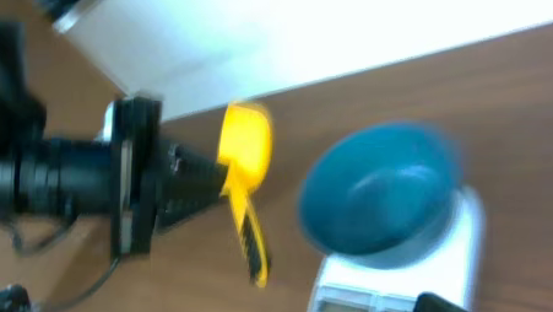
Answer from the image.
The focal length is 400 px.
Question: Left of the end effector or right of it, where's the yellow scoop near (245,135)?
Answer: right

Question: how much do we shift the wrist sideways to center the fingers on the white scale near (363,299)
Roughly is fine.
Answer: right by 146 millimetres

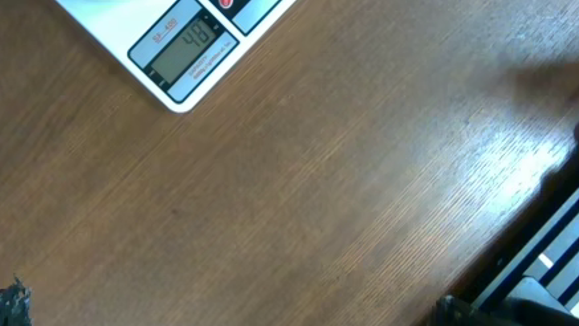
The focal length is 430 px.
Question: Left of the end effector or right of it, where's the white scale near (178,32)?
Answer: left

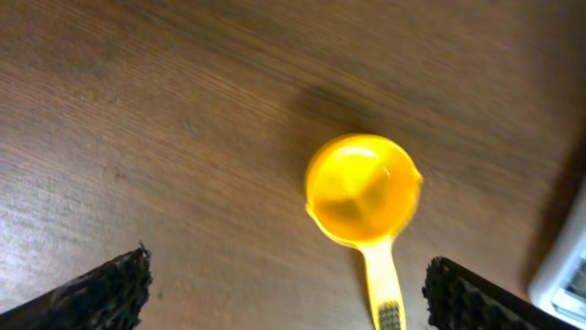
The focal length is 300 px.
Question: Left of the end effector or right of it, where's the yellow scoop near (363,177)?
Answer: right

